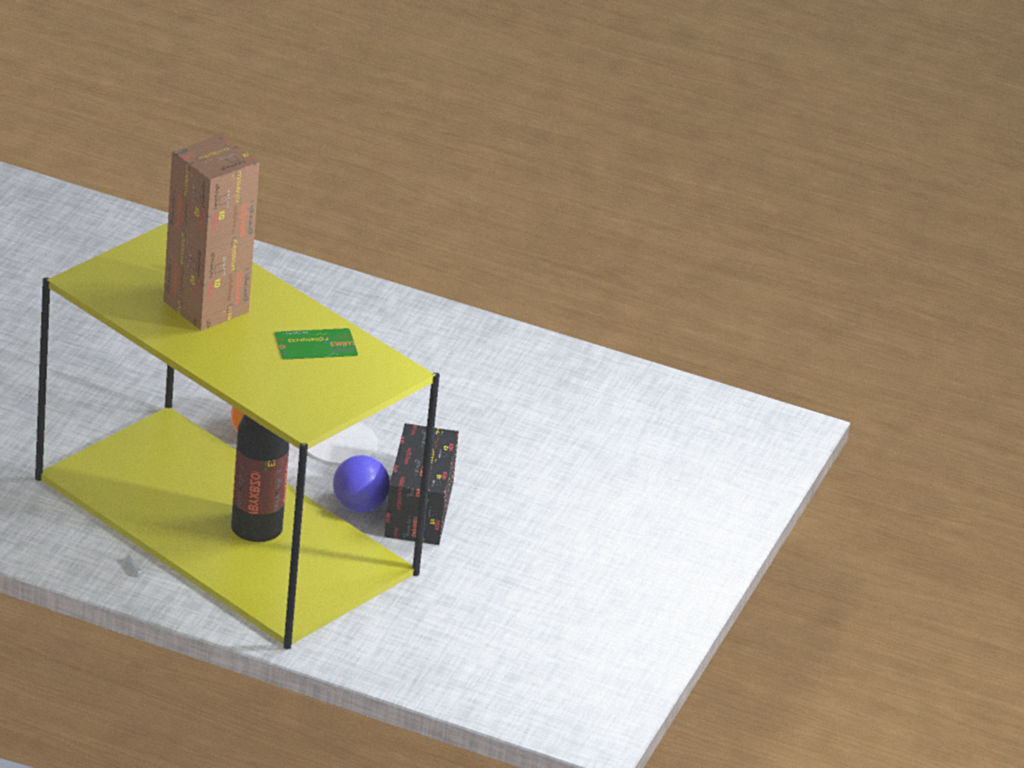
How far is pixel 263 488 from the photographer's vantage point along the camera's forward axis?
4.99 meters

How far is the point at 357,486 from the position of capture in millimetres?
5066

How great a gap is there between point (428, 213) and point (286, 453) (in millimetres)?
2122

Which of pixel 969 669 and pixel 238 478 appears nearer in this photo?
pixel 238 478

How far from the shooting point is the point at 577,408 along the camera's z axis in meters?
5.32

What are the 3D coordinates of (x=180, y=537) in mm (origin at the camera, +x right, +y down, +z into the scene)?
(-379, 175, 5022)

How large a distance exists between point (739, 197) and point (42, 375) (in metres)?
2.38

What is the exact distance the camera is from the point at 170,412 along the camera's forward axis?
17.128 ft

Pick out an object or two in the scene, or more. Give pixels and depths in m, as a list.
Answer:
- box [411, 484]: 5.036 m
- ball [361, 483]: 5.066 m

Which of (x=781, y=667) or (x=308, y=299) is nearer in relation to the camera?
(x=308, y=299)

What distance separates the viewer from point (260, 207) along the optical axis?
7035 mm

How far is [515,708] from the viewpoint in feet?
15.88

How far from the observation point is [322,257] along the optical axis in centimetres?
693.3

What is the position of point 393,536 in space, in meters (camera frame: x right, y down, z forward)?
(-0.137, 0.176, 5.071)

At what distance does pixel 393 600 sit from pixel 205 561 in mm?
219

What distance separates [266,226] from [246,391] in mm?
2205

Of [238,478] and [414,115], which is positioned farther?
[414,115]

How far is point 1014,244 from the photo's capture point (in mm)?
7154
